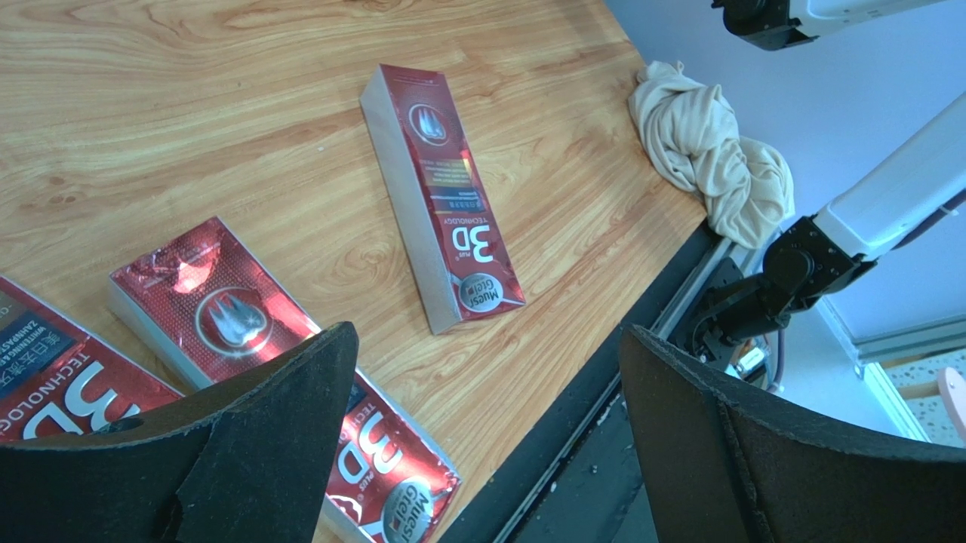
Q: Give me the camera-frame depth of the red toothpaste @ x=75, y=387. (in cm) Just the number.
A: 19.3
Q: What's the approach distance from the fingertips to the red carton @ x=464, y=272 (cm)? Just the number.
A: 12.9
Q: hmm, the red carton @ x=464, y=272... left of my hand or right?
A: left
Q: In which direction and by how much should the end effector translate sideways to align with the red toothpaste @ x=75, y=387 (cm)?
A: 16.5 left
